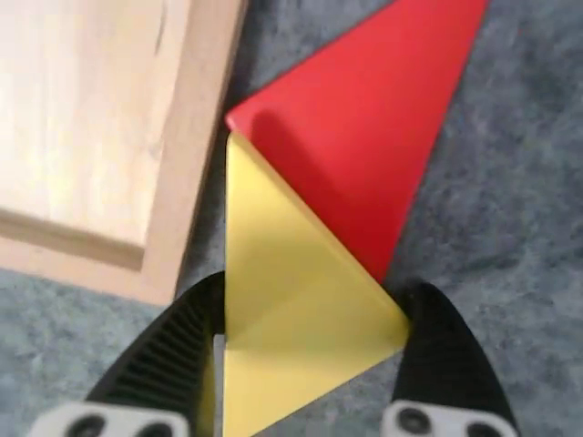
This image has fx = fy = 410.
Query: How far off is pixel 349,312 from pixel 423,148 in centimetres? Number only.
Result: 4.6
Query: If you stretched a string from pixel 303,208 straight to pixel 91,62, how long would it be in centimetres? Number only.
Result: 5.9
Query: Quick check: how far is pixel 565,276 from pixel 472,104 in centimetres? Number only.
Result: 5.9
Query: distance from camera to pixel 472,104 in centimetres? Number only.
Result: 10.0
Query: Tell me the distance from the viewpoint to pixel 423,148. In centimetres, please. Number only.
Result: 9.9
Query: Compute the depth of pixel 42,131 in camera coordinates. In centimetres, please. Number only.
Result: 10.1
